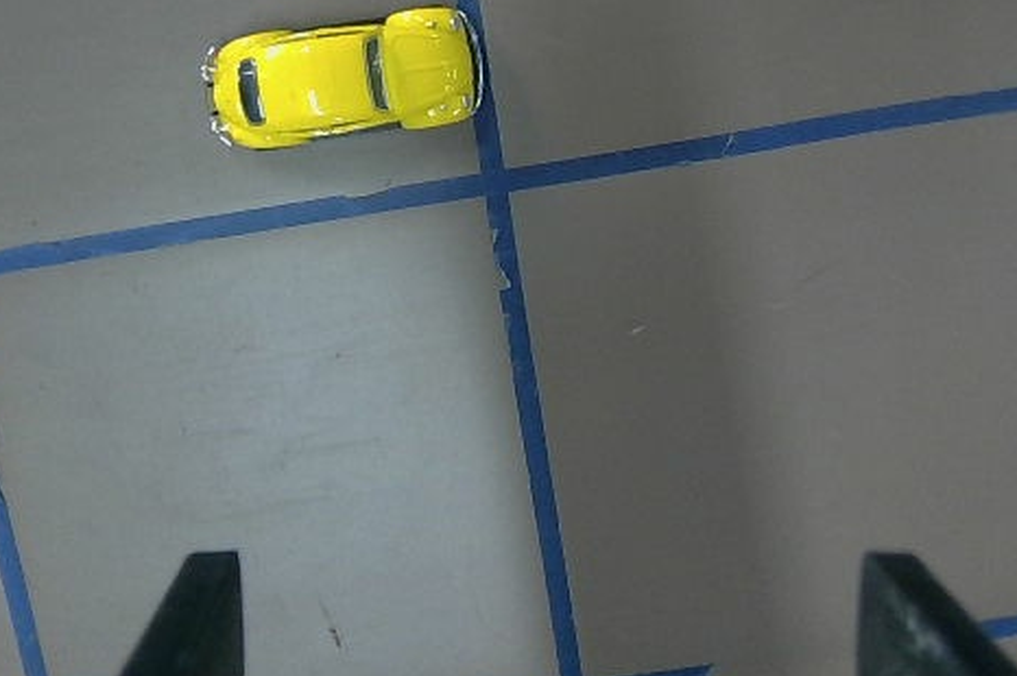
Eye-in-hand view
The estimated depth of the car from the camera is 39.0 centimetres.
The longest side of the car is approximately 11.0 centimetres.
The car is roughly 4.1 centimetres across.
